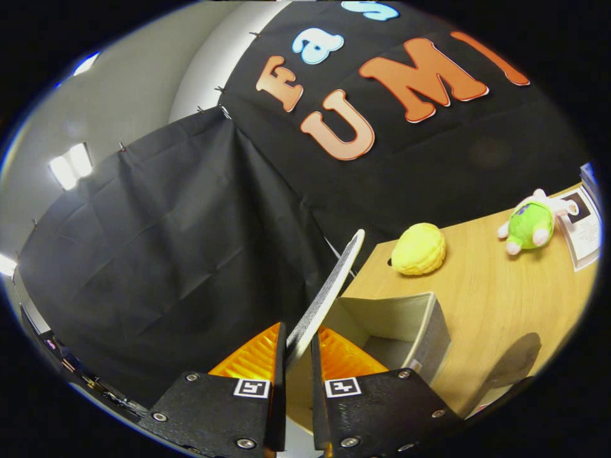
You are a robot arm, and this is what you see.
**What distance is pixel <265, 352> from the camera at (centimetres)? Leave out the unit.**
9.4

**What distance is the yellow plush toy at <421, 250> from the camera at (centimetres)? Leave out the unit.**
45.6

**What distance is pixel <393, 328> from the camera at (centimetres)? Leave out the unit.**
30.6

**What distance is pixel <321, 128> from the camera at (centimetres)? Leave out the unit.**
82.5

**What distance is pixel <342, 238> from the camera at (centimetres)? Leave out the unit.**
107.6

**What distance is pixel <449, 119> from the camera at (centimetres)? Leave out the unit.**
44.7

